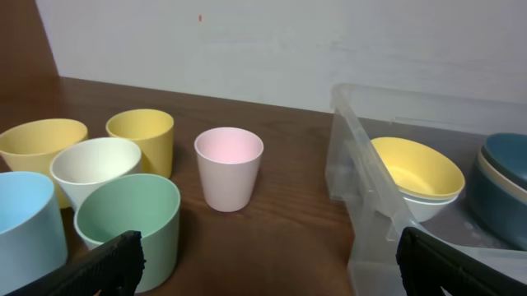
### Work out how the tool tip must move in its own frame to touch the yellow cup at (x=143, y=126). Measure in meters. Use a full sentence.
Move the gripper 0.165 m left, 0.059 m down and 0.266 m forward.

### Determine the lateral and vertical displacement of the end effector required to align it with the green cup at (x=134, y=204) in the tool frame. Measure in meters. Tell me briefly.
You'd move 0.125 m left and 0.088 m down.

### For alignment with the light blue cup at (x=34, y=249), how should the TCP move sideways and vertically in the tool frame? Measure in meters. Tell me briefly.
That's 0.184 m left and 0.093 m down.

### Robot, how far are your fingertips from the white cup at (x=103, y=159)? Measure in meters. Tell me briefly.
My estimate: 0.270 m.

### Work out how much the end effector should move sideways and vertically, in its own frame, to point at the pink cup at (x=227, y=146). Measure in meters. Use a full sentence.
It's 0.048 m left and 0.076 m down in the gripper's frame.

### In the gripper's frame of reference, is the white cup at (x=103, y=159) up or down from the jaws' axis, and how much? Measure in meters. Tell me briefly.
The gripper should go 0.068 m down.

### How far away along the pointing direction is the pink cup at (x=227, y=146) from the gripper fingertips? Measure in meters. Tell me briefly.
Around 0.238 m forward.

